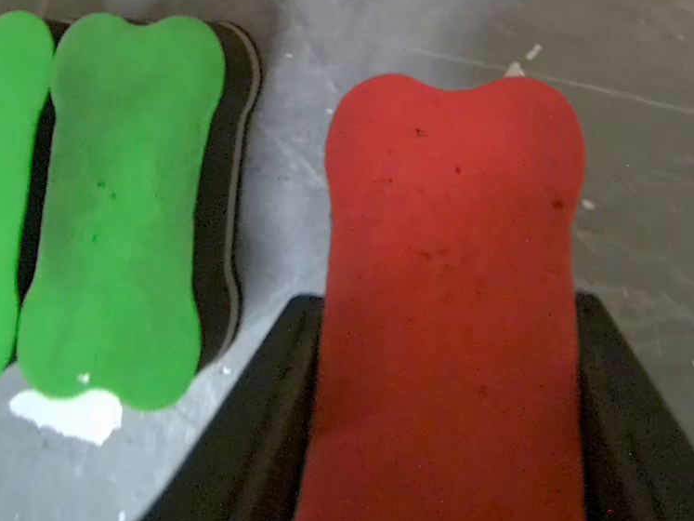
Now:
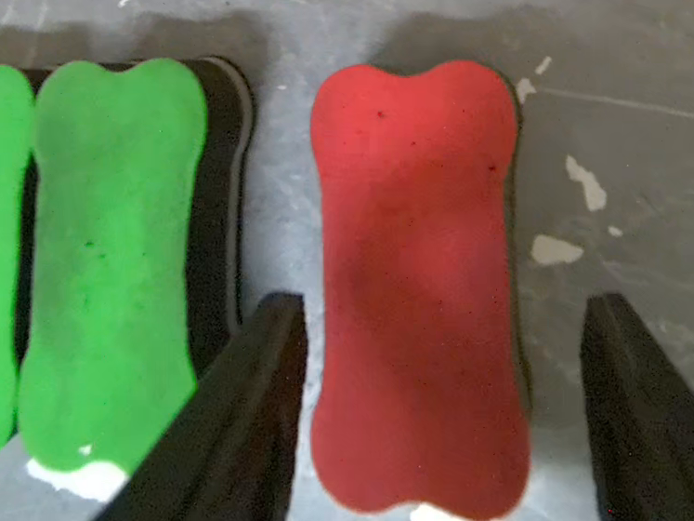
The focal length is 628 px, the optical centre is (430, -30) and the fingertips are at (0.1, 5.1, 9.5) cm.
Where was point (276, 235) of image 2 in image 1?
[274, 193]
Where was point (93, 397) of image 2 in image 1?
[95, 328]
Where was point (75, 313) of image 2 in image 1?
[83, 248]
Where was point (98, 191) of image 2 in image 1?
[113, 135]
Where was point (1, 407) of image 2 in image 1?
[1, 335]
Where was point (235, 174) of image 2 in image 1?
[240, 132]
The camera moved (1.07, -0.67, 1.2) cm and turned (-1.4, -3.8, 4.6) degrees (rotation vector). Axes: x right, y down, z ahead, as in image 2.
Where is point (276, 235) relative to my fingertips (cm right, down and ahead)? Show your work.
Same point in image 1: (274, 193)
Lens distortion: small
With the camera's turn undone = (274, 193) rotated by (1.4, 3.8, -4.6) degrees = (336, 183)
Parallax in x = 336 - 276 = 60 px
Pixels from centre = 336 - 430 = -94 px
Depth = (focal length · move right - pixels from centre · move ahead) / parallax = (628 · 1.07 - (-94) · 1.2) / 60 = (671.96 - (-112.8)) / 60 = 784.76 / 60 = 13.1 cm
Right of the camera ≈ -3.2 cm
Down from the camera ≈ 5.2 cm
From the fingertips = (right, down, depth) - fingertips = (-3.2, 5.2, 13.1) - (0.1, 5.1, 9.5) = (-3.3, 0.1, 3.6) cm
Between the fingers? no
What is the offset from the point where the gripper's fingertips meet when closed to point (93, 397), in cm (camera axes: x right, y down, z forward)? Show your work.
Same point in image 1: (95, 328)
Lens distortion: small
With the camera's turn undone = (95, 328) rotated by (1.4, 3.8, -4.6) degrees = (178, 320)
Parallax in x = 178 - 93 = 85 px
Pixels from centre = 178 - 430 = -252 px
Depth = (focal length · move right - pixels from centre · move ahead) / parallax = (628 · 1.07 - (-252) · 1.2) / 85 = (671.96 - (-302.4)) / 85 = 974.36 / 85 = 11.5 cm
Right of the camera ≈ -6.2 cm
Down from the camera ≈ 7.3 cm
From the fingertips = (right, down, depth) - fingertips = (-6.2, 7.3, 11.5) - (0.1, 5.1, 9.5) = (-6.3, 2.2, 2.0) cm
Between the fingers? no
